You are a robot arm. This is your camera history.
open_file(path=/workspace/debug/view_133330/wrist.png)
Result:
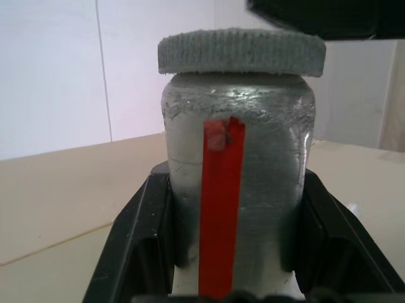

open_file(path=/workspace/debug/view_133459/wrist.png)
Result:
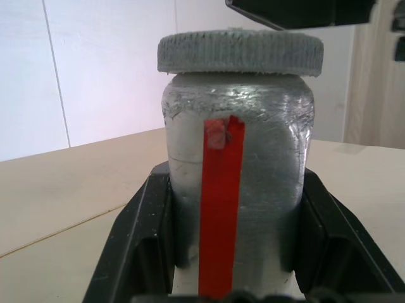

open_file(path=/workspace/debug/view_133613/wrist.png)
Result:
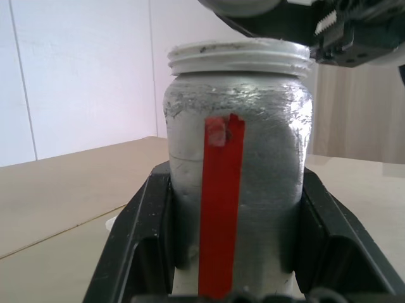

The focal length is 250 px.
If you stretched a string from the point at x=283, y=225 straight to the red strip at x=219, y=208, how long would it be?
2.0 cm
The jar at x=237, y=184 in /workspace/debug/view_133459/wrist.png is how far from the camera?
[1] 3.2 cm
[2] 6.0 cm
2
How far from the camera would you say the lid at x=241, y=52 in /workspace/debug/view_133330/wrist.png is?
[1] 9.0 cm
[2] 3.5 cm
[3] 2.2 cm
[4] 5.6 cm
4
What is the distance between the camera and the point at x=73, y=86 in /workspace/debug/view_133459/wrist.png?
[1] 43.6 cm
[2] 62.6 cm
2
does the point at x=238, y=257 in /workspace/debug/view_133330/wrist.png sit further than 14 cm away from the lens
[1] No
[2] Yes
1
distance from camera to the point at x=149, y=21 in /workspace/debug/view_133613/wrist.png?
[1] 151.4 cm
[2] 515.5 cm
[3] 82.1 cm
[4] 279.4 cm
3
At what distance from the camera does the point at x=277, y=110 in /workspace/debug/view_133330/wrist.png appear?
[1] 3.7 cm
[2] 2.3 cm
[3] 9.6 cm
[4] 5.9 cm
4
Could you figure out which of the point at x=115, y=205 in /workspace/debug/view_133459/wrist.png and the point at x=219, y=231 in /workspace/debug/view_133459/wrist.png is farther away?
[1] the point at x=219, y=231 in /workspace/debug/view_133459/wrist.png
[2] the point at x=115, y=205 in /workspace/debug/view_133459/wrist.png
2
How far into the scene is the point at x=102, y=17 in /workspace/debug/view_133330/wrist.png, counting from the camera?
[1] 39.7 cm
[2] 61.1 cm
2
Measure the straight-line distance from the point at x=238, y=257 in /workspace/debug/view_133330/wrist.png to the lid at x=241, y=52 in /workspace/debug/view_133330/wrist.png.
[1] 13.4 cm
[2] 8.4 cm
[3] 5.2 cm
3
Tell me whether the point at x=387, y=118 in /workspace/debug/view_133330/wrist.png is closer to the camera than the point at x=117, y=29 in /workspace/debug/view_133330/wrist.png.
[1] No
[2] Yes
1
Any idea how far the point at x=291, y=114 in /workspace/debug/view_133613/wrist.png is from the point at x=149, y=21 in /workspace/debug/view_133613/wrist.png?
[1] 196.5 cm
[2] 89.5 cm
2
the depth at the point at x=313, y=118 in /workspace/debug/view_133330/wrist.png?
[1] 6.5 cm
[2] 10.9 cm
1
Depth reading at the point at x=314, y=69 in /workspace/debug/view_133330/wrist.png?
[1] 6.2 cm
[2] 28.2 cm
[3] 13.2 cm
1
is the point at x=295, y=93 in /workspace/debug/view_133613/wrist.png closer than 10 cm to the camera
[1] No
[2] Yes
2
